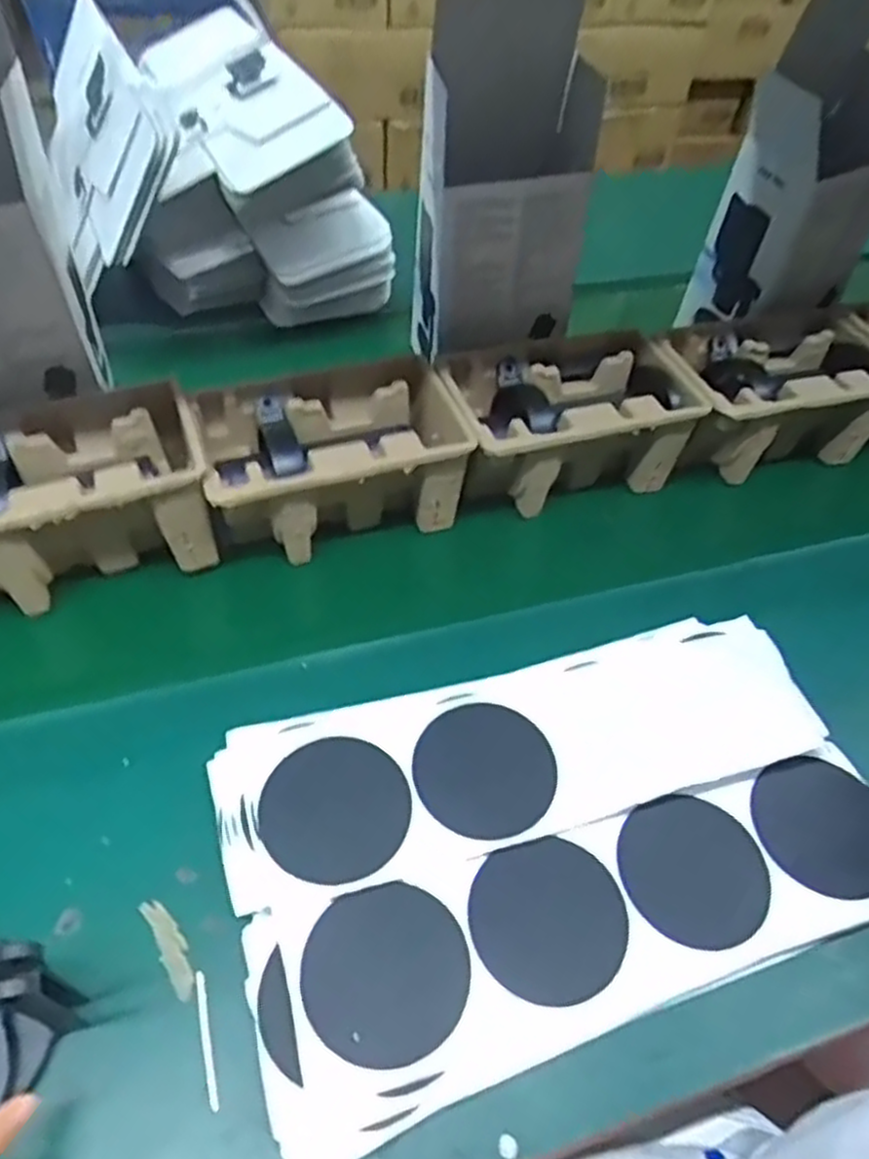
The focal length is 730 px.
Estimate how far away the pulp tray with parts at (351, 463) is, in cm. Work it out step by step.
Edge pixels: (202, 487), (474, 440)
Physical size ≈ 25.1 cm
Size in pixels = √((474 - 202)² + (487 - 440)²) = 276 px
Distance from the camera = focal length × physical size / size in pixels = 730 × 25.1 / 276 = 66.4 cm
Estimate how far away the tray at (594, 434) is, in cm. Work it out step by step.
Edge pixels: (472, 455), (711, 407)
Physical size ≈ 24.0 cm
Size in pixels = √((711 - 472)² + (455 - 407)²) = 244 px
Distance from the camera = focal length × physical size / size in pixels = 730 × 24.0 / 244 = 71.8 cm
